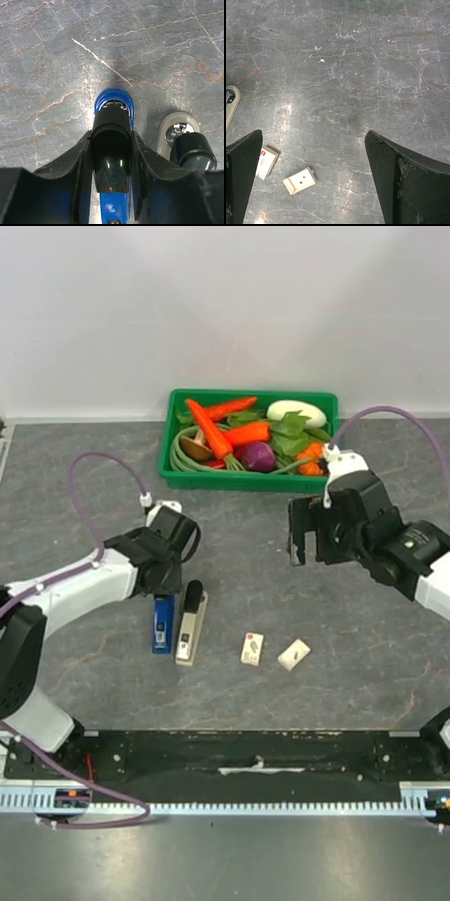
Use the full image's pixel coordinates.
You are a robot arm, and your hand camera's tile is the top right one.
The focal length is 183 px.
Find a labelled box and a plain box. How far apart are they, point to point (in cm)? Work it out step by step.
Labelled box: pixel (266, 162), depth ≈ 33.4 cm
Plain box: pixel (299, 180), depth ≈ 33.5 cm
Gap across the image ≈ 7.0 cm
Depth gap = 33.5 - 33.4 = 0.1 cm
Distance = sqrt(gap across the image^2 + depth gap^2) = sqrt(7.0^2 + 0.1^2) = 7.0 cm
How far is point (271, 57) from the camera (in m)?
0.344
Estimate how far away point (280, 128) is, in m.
0.345
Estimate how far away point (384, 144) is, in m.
0.111
